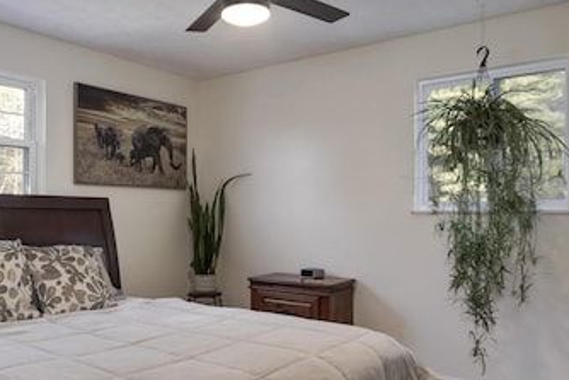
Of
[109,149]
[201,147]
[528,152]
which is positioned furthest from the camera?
[201,147]

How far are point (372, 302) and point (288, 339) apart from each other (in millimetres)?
1889

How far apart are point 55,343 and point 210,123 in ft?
10.3

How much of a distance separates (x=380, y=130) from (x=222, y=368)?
2.62m

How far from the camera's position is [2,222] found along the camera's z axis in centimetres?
310

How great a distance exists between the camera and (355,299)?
13.3 feet

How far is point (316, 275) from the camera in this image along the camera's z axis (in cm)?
402

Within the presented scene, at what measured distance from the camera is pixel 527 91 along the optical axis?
3.61 metres

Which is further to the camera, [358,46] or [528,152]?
[358,46]

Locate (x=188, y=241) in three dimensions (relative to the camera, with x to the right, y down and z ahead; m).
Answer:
(-0.91, 0.48, 4.84)

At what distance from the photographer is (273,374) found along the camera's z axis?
1.79 meters

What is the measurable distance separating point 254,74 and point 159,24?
129 cm

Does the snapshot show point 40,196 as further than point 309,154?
No

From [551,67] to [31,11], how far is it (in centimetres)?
323

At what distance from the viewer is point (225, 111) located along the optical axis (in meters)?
4.81

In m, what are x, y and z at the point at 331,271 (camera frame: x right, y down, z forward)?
(0.35, 0.64, 4.19)

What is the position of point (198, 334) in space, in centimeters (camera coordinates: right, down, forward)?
(-38, 64, 228)

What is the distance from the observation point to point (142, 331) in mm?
2319

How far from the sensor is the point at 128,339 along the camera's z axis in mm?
2159

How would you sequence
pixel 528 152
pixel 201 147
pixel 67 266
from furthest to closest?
pixel 201 147
pixel 528 152
pixel 67 266

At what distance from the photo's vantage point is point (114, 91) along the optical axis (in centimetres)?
411

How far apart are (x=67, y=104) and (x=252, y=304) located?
6.66 ft
